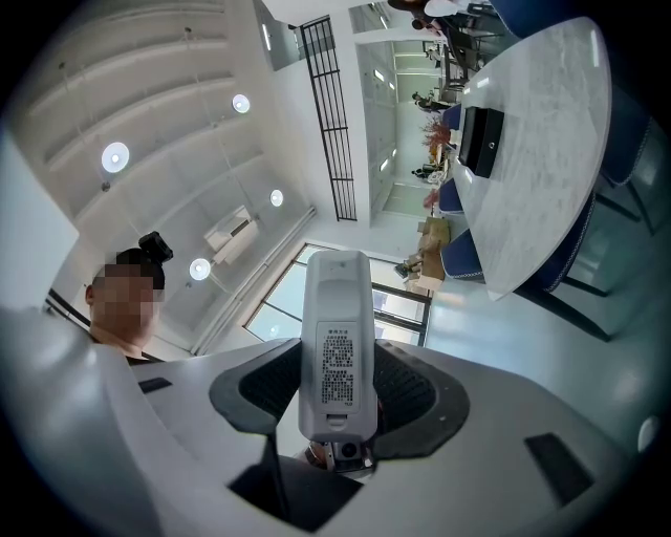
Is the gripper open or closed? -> Closed around an object.
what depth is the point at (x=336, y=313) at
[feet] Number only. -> 0.3
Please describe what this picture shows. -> The picture is a tilted fisheye view of a bright indoor space in which a white, remote-control-like object is held between dark gripper fingers, with a person wearing a head-mounted device on the left and a marble-patterned table with blue chairs on the right.
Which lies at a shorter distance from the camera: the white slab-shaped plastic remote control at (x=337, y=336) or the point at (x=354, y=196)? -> white slab-shaped plastic remote control at (x=337, y=336)
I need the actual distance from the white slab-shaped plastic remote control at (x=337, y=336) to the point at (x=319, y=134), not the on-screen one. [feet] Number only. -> 16.6
